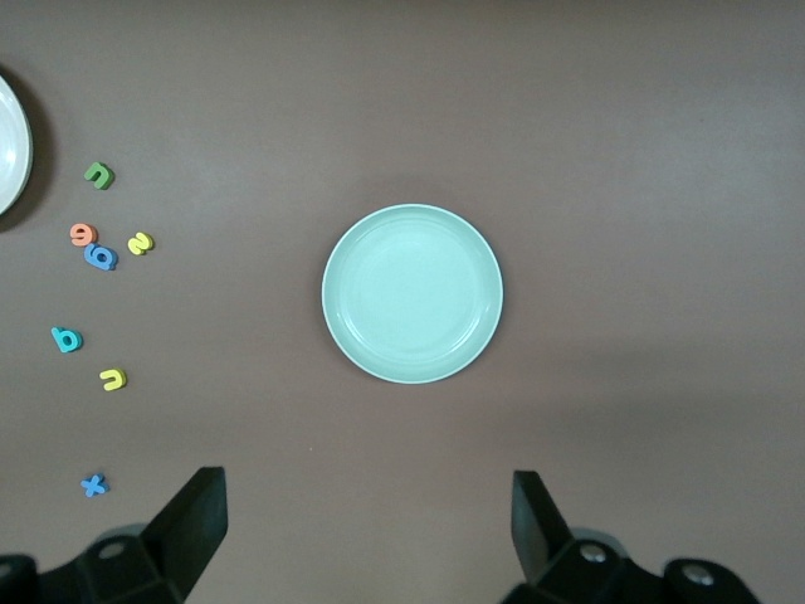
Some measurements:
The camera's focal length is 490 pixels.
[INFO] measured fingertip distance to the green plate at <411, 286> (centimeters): 40
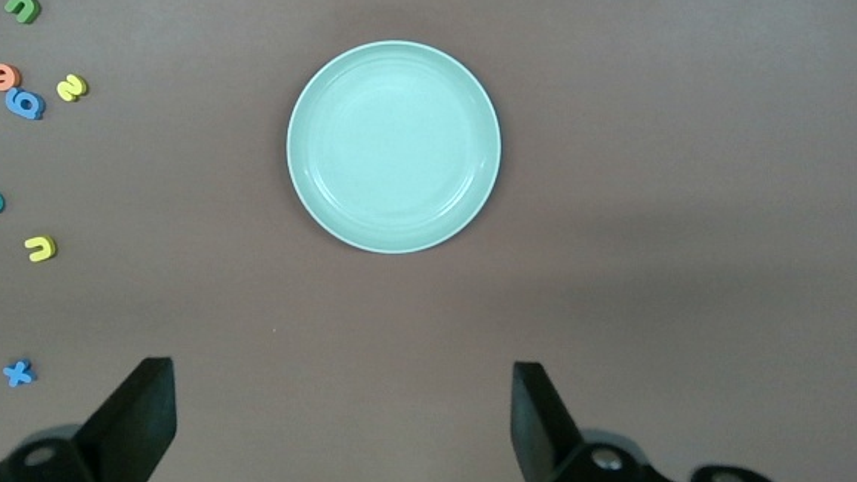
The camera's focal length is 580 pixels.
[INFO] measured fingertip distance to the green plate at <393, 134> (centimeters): 40
